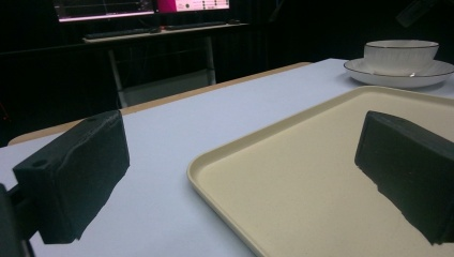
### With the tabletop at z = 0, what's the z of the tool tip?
roughly 100 mm

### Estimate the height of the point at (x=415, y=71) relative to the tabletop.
roughly 25 mm

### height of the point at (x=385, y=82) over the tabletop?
roughly 17 mm

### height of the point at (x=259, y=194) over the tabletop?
roughly 0 mm

